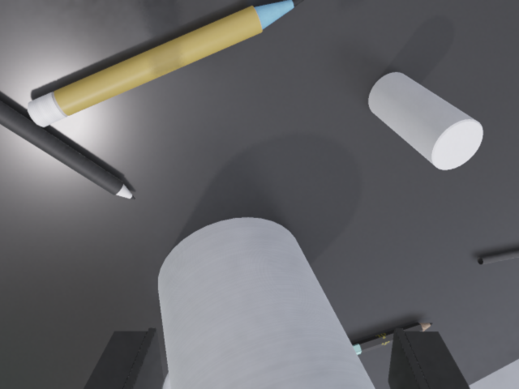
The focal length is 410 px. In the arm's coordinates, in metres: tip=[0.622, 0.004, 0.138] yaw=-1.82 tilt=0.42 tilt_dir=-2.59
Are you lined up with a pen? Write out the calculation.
Pen: at (155, 62)
Going straight down, the gripper lands at: (198, 140)
Gap right in the image ≈ -0.013 m
Gap up in the image ≈ 0.041 m
Image right, in the arm's axes = (cos(yaw), sin(yaw)) = (cos(-1.82), sin(-1.82)) = (-0.247, -0.969)
Image up, in the arm's axes = (-sin(yaw), cos(yaw)) = (0.969, -0.247)
Move = gap right × image right + gap up × image up = -0.013 × (-0.247, -0.969) + 0.041 × (0.969, -0.247) = (0.043, 0.002) m
Target = tip + move = (0.622, 0.004) + (0.043, 0.002) = (0.665, 0.006) m
Distance to move = √(0.043² + 0.002²) = 0.043 m
Lined up (within 0.02 m)? 0.043 ≥ 0.02, so no
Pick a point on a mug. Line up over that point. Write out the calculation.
Mug: at (250, 314)
Going straight down, the gripper lands at: (198, 140)
Gap right in the image ≈ 0.006 m
Gap up in the image ≈ -0.052 m
Image right, in the arm's axes = (cos(yaw), sin(yaw)) = (cos(-1.82), sin(-1.82)) = (-0.247, -0.969)
Image up, in the arm's axes = (-sin(yaw), cos(yaw)) = (0.969, -0.247)
Move = gap right × image right + gap up × image up = 0.006 × (-0.247, -0.969) + (-0.052) × (0.969, -0.247) = (-0.052, 0.007) m
Target = tip + move = (0.622, 0.004) + (-0.052, 0.007) = (0.570, 0.011) m
Distance to move = √((-0.052)² + 0.007²) = 0.052 m
Lined up to begin with (within 0.02 m)? 0.052 ≥ 0.02, so no
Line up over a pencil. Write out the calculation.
Pencil: at (386, 338)
Going straight down, the gripper lands at: (198, 140)
Gap right in the image ≈ 0.133 m
Gap up in the image ≈ -0.213 m
Image right, in the arm's axes = (cos(yaw), sin(yaw)) = (cos(-1.82), sin(-1.82)) = (-0.247, -0.969)
Image up, in the arm's axes = (-sin(yaw), cos(yaw)) = (0.969, -0.247)
Move = gap right × image right + gap up × image up = 0.133 × (-0.247, -0.969) + (-0.213) × (0.969, -0.247) = (-0.239, -0.076) m
Target = tip + move = (0.622, 0.004) + (-0.239, -0.076) = (0.383, -0.072) m
Distance to move = √((-0.239)² + (-0.076)²) = 0.251 m
Lined up to begin with (within 0.02 m)? 0.251 ≥ 0.02, so no
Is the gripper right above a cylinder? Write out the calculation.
Cylinder: at (426, 121)
Going straight down, the gripper lands at: (198, 140)
Gap right in the image ≈ 0.089 m
Gap up in the image ≈ 0.014 m
Image right, in the arm's axes = (cos(yaw), sin(yaw)) = (cos(-1.82), sin(-1.82)) = (-0.247, -0.969)
Image up, in the arm's axes = (-sin(yaw), cos(yaw)) = (0.969, -0.247)
Move = gap right × image right + gap up × image up = 0.089 × (-0.247, -0.969) + 0.014 × (0.969, -0.247) = (-0.008, -0.090) m
Target = tip + move = (0.622, 0.004) + (-0.008, -0.090) = (0.614, -0.086) m
Distance to move = √((-0.008)² + (-0.090)²) = 0.090 m
Lined up (within 0.02 m)? 0.090 ≥ 0.02, so no
